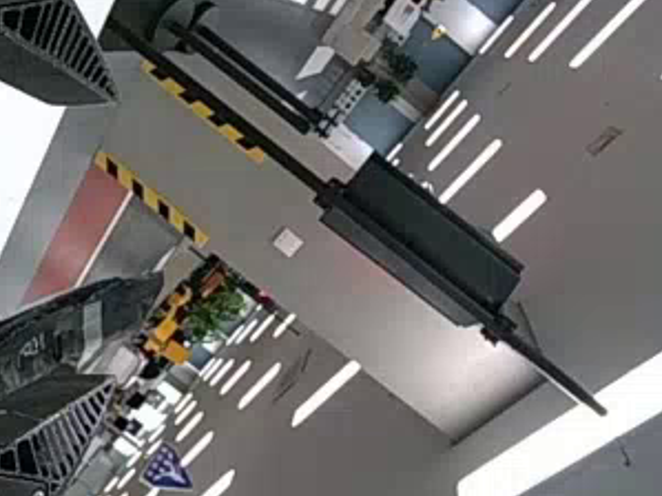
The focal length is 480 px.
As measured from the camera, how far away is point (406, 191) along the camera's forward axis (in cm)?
172.6

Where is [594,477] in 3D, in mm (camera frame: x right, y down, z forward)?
(1044, 914, 2005)

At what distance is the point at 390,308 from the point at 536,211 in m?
2.097

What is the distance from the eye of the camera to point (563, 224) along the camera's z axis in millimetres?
3596

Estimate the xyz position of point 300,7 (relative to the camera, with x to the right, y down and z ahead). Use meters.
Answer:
(-0.277, -2.121, 4.159)

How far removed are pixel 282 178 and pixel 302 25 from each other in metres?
2.888

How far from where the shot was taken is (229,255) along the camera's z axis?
2.636 m

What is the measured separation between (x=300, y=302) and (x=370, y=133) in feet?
36.840

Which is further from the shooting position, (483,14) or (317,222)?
(483,14)

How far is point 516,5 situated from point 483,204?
31.752 ft

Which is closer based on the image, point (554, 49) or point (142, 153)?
point (142, 153)

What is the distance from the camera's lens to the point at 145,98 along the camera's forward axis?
7.830ft

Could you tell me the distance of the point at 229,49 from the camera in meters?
2.464

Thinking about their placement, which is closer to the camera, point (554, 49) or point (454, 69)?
point (554, 49)

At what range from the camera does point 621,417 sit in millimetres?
2098

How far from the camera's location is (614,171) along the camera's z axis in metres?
3.513

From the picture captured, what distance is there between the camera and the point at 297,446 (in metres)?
4.877

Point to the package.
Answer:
[43, 335]
